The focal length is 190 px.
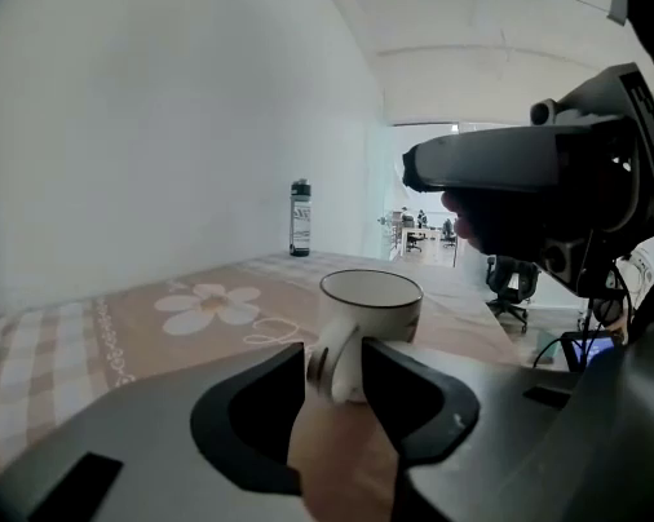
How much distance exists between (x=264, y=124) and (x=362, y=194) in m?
1.034

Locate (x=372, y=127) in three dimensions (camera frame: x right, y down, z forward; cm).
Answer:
(41.3, -121.0, 148.9)

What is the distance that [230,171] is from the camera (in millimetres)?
462

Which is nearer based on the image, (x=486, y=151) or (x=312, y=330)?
(x=486, y=151)

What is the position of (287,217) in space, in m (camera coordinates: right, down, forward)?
(-0.150, -0.162, 0.712)

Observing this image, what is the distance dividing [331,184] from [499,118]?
2.602 meters

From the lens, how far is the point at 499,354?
0.166 m

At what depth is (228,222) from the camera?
0.494 meters

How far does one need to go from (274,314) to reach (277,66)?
79.9 cm

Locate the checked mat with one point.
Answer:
(25, 365)

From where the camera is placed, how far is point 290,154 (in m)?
0.662

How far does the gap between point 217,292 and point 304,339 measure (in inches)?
8.03

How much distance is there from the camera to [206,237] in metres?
0.441

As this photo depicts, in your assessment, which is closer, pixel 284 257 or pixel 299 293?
pixel 299 293

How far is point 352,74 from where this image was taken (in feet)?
3.274

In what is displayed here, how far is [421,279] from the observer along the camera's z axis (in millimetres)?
434

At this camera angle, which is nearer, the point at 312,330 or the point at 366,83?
the point at 312,330

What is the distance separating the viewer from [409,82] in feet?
5.876
